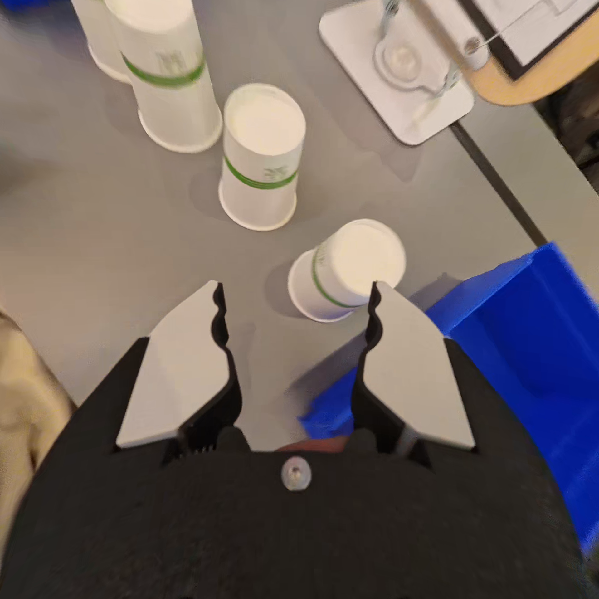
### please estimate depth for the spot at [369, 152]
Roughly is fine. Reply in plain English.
It's roughly 34 cm from the lens.

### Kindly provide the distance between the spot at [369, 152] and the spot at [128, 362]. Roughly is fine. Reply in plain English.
The distance is about 38 cm.

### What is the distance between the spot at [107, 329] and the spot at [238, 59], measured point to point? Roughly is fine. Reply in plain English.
Looks like 36 cm.

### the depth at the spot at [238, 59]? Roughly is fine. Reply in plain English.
About 32 cm.

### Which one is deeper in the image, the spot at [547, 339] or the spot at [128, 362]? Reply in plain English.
The spot at [547, 339] is the more distant one.

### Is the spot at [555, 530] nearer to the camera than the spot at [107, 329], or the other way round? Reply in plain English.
Pretty sure it's the spot at [555, 530].

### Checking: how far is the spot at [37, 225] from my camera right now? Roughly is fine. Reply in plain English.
Roughly 25 cm from the viewpoint.

